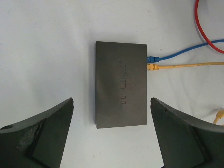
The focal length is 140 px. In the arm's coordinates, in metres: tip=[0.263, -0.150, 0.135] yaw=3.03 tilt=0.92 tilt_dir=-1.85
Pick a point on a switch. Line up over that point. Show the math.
Switch: pixel (115, 70)
Where the gripper would land: (100, 96)
Gap right in the picture ≈ 0.028 m
Gap up in the picture ≈ 0.047 m
Picture right, in the arm's axes = (cos(yaw), sin(yaw)) = (cos(3.03), sin(3.03)) = (-0.994, 0.111)
Picture up, in the arm's axes = (-sin(yaw), cos(yaw)) = (-0.111, -0.994)
Move = gap right × picture right + gap up × picture up = 0.028 × (-0.994, 0.111) + 0.047 × (-0.111, -0.994) = (-0.033, -0.044) m
Goal = tip + move = (0.263, -0.150) + (-0.033, -0.044) = (0.230, -0.194) m
Length of the move = √((-0.033)² + (-0.044)²) = 0.055 m
Lined up to begin with (within 0.02 m)? 0.055 ≥ 0.02, so no
